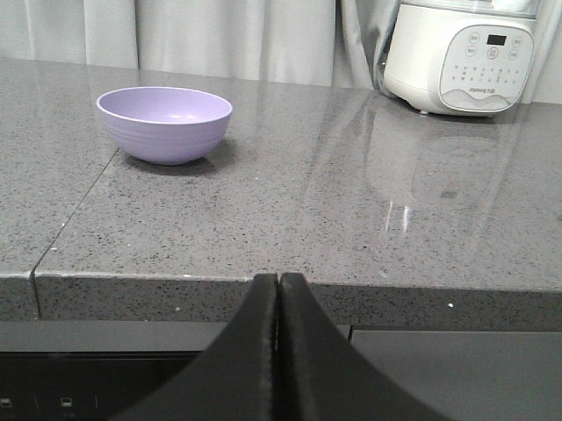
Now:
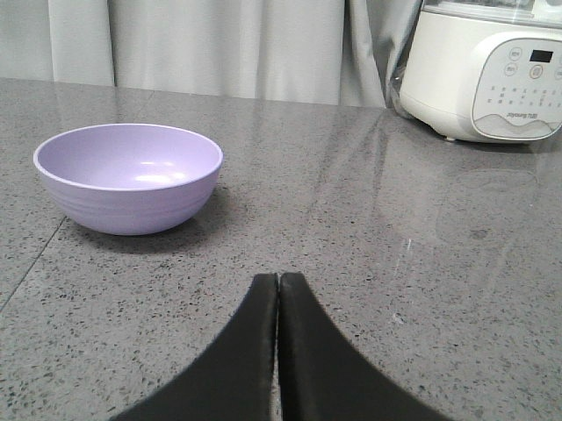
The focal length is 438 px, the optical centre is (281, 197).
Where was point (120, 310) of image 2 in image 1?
[163, 203]
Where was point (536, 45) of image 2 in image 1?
[492, 30]
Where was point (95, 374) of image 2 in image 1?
[150, 232]
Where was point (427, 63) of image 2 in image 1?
[404, 48]
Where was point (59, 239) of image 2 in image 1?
[113, 165]
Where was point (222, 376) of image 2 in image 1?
on the gripper
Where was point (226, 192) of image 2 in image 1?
[234, 143]
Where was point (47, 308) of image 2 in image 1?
[113, 200]
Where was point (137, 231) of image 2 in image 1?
[171, 157]
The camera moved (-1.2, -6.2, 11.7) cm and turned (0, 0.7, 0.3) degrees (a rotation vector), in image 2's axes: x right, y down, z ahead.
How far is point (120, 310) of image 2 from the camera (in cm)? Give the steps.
Same point in image 1: (163, 203)
Lens distortion: small
Corrected for the turn = (163, 203) rotated by (0, -0.7, -0.3) degrees = (157, 204)
Disparity in y = 204 - 310 = -106 px
Pixels from centre = 204 - 197 = 7 px
Depth = (focal length · move down - pixels from centre · move ahead) / disparity = (438 · (-6.2) - 7 · 11.7) / (-106) = (-2715.6 - 81.9) / (-106) = -2797.5 / (-106) = 26.4 cm
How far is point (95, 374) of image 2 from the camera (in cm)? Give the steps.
Same point in image 1: (150, 232)
Lens distortion: small
Corrected for the turn = (150, 232) rotated by (0, -0.7, -0.3) degrees = (144, 233)
Disparity in y = 233 - 374 = -141 px
Pixels from centre = 233 - 197 = 36 px
Depth = (focal length · move down - pixels from centre · move ahead) / disparity = (438 · (-6.2) - 36 · 11.7) / (-141) = (-2715.6 - 421.2) / (-141) = -3136.8 / (-141) = 22.2 cm
